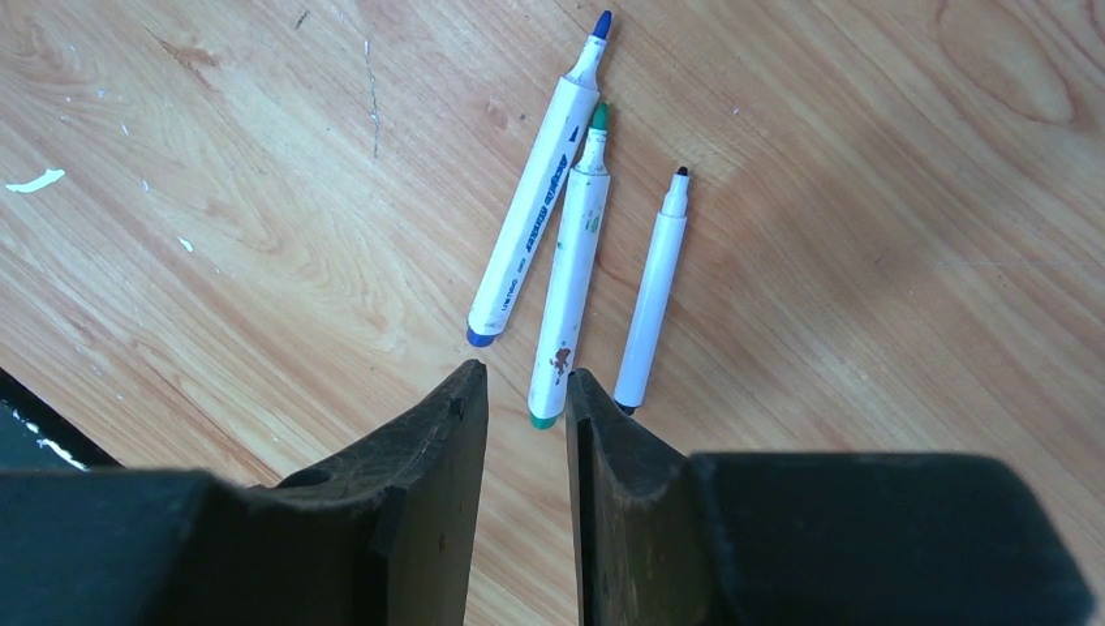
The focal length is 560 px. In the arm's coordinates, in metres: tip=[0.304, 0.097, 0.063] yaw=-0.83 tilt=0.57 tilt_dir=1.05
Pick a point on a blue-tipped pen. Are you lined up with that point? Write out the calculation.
Blue-tipped pen: pixel (600, 31)
Spot straight below the gripper: (553, 324)
Gap right in the image ≈ 0.014 m
Gap up in the image ≈ 0.088 m
Image right, in the arm's axes = (cos(yaw), sin(yaw)) = (cos(-0.83), sin(-0.83)) = (0.675, -0.738)
Image up, in the arm's axes = (-sin(yaw), cos(yaw)) = (0.738, 0.675)
Move = gap right * image right + gap up * image up = 0.014 * (0.675, -0.738) + 0.088 * (0.738, 0.675) = (0.074, 0.049) m
Goal = tip + move = (0.304, 0.097) + (0.074, 0.049) = (0.378, 0.146) m
Length of the move = sqrt(0.074^2 + 0.049^2) = 0.089 m
Lined up (within 0.02 m)? 0.089 >= 0.02, so no
